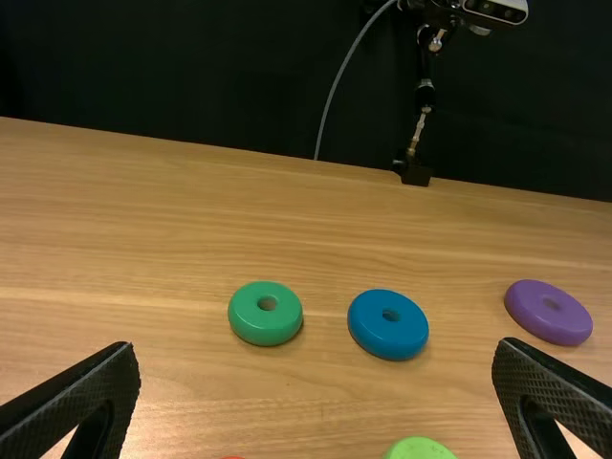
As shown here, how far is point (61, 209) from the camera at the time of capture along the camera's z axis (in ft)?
1.221

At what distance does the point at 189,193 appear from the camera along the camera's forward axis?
17.60 inches

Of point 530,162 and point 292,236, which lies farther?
point 530,162

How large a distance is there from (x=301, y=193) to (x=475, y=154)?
0.451 metres

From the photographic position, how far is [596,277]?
1.522 feet

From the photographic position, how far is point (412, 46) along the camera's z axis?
0.633m

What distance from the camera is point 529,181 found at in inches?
31.87

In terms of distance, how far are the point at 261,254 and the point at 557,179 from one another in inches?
29.61

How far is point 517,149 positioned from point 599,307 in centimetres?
45.3

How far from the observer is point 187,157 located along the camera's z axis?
534 mm

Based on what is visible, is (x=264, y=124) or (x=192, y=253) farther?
(x=264, y=124)

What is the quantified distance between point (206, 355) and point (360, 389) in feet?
0.365

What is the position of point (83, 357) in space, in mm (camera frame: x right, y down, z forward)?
(-148, 85, 242)

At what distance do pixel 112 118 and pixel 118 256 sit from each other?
0.415 meters

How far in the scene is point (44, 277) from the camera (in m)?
0.293

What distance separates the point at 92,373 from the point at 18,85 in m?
0.728

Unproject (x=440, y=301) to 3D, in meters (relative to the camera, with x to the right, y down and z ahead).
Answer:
(0.128, 0.072, 0.363)

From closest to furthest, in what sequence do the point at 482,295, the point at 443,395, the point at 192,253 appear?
the point at 443,395 → the point at 192,253 → the point at 482,295

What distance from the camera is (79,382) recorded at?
0.218 ft

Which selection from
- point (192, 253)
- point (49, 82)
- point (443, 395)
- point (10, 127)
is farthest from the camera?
point (49, 82)

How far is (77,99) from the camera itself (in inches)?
24.40

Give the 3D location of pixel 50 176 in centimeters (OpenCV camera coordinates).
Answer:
(-29.4, -5.8, 42.1)
